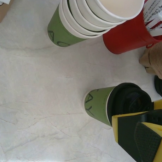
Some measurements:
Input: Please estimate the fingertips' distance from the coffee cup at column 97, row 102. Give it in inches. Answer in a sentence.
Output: Distance is 7.1 inches.
